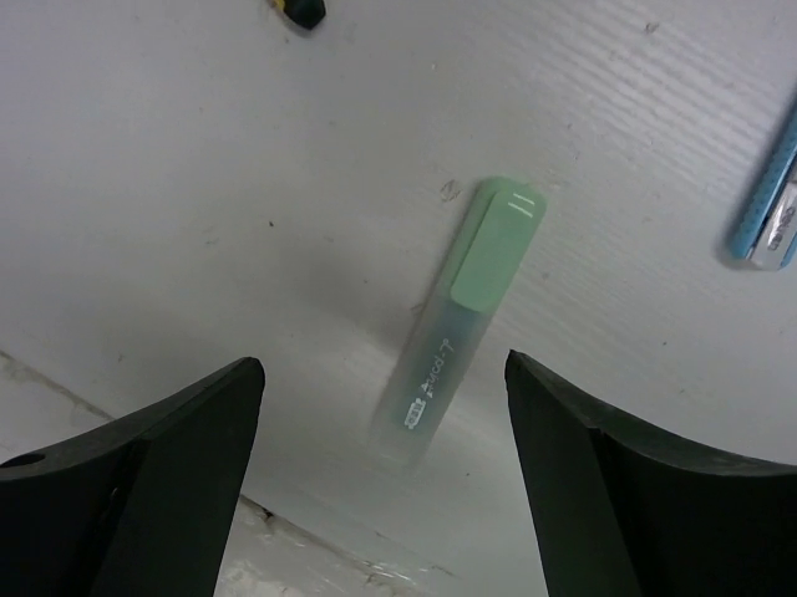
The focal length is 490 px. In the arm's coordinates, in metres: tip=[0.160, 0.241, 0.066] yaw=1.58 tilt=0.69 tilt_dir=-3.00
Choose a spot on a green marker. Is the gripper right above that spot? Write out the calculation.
Green marker: at (504, 214)
Going straight down, the gripper lands at: (400, 329)
Error right in the picture ≈ 0.037 m
Error up in the picture ≈ 0.044 m
Picture right, in the arm's axes = (cos(yaw), sin(yaw)) = (cos(1.58), sin(1.58)) = (-0.009, 1.000)
Picture up, in the arm's axes = (-sin(yaw), cos(yaw)) = (-1.000, -0.009)
Move = error right × picture right + error up × picture up = 0.037 × (-0.009, 1.000) + 0.044 × (-1.000, -0.009) = (-0.044, 0.037) m
New position = tip + move = (0.160, 0.241) + (-0.044, 0.037) = (0.116, 0.278) m
Length of the move = √((-0.044)² + 0.037²) = 0.057 m
Lined up (within 0.02 m)? 0.057 ≥ 0.02, so no
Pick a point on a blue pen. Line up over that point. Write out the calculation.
Blue pen: at (762, 241)
Going straight down, the gripper lands at: (400, 329)
Error right in the picture ≈ 0.125 m
Error up in the picture ≈ 0.035 m
Picture right, in the arm's axes = (cos(yaw), sin(yaw)) = (cos(1.58), sin(1.58)) = (-0.009, 1.000)
Picture up, in the arm's axes = (-sin(yaw), cos(yaw)) = (-1.000, -0.009)
Move = error right × picture right + error up × picture up = 0.125 × (-0.009, 1.000) + 0.035 × (-1.000, -0.009) = (-0.036, 0.125) m
New position = tip + move = (0.160, 0.241) + (-0.036, 0.125) = (0.124, 0.366) m
Length of the move = √((-0.036)² + 0.125²) = 0.130 m
Lined up already (within 0.02 m)? 0.130 ≥ 0.02, so no
